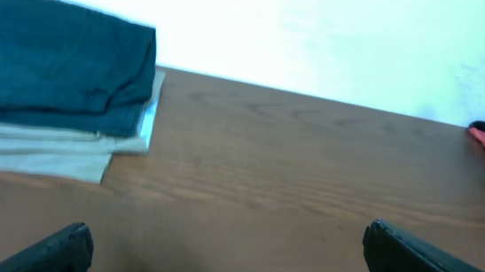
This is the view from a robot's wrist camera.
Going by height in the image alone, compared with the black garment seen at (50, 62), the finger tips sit lower.
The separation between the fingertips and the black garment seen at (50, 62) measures 401 mm.
